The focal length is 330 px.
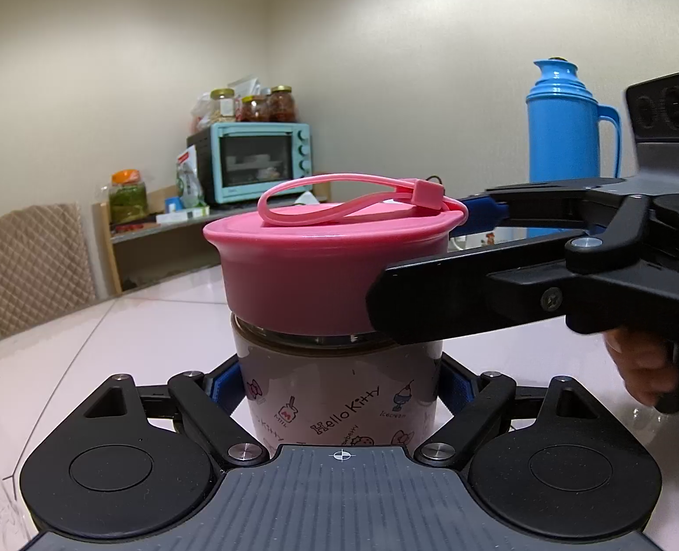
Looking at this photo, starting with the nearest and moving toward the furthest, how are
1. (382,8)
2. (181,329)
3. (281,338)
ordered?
(281,338) < (181,329) < (382,8)

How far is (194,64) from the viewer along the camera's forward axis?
108.7 cm

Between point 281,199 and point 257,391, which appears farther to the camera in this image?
point 281,199

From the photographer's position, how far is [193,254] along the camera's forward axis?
1.228 metres

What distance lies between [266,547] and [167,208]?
1.273 metres

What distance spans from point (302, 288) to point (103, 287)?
1189 mm

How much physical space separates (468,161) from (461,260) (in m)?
0.981

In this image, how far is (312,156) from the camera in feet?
4.275

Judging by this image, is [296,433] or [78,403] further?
[78,403]

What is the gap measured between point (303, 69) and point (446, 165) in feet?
2.509

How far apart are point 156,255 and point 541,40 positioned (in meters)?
1.488

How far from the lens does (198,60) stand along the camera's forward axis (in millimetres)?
1096

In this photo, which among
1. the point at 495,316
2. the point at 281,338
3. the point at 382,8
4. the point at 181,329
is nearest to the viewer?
the point at 495,316

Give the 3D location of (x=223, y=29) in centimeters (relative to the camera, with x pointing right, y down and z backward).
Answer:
(-53.5, -113.2, -112.5)

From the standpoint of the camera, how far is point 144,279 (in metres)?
1.081

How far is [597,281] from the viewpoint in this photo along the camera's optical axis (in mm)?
49

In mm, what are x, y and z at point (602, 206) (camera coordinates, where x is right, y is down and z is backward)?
(108, -29, -101)

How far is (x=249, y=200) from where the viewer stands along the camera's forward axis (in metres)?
1.154

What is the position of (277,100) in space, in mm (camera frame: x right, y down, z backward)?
(-250, -700, -1164)

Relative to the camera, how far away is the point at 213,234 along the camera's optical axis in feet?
0.283

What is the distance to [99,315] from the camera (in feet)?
1.245

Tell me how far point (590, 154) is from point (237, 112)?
3.605 ft

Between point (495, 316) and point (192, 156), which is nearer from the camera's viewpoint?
point (495, 316)
